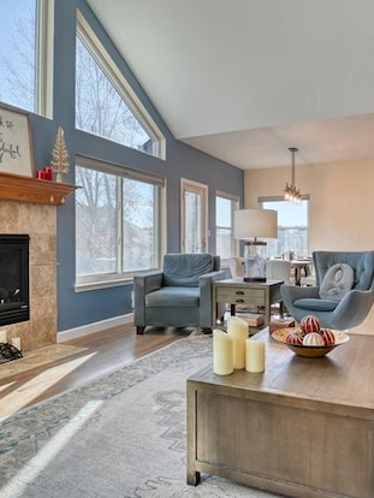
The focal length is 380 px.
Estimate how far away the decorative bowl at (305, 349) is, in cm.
178.9
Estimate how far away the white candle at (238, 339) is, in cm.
168.5
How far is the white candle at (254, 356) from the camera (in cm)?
164.7
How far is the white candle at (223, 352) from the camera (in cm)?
160.8
